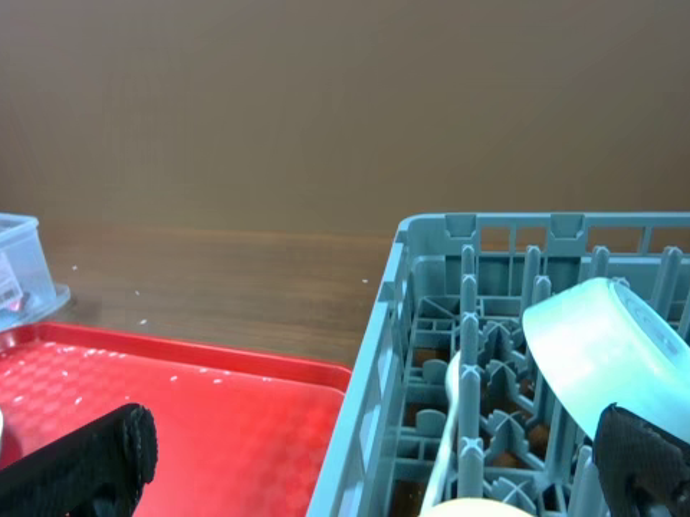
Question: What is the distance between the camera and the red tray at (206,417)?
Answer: 36.7 centimetres

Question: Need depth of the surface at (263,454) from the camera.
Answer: 32.8 centimetres

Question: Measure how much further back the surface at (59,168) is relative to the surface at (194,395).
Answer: 41.2 centimetres

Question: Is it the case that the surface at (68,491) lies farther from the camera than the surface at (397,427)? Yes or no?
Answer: no

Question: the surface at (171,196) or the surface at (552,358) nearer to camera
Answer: the surface at (552,358)

